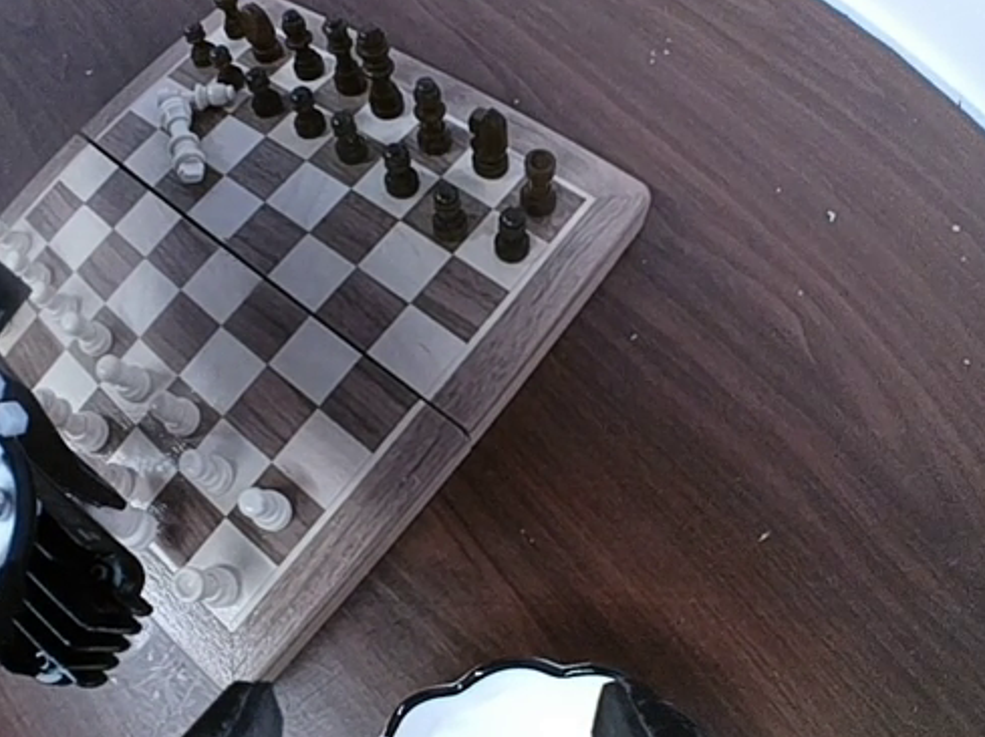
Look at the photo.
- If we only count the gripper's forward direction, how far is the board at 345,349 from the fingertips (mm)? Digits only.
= 200
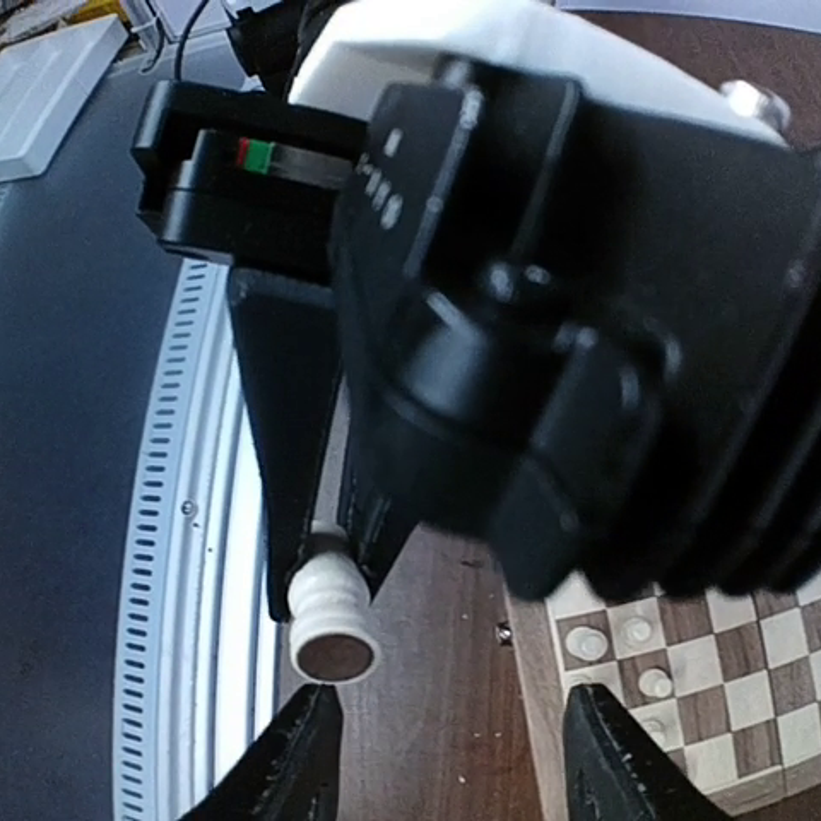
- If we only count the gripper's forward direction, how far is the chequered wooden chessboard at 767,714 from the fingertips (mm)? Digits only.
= 112
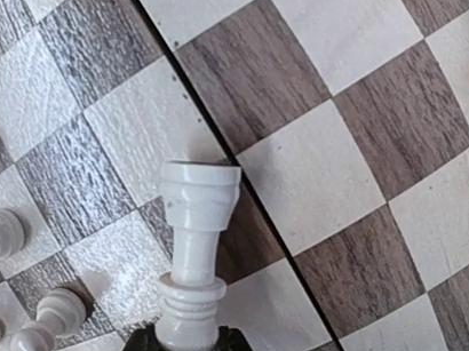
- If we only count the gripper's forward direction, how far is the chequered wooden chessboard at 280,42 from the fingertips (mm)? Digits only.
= 31
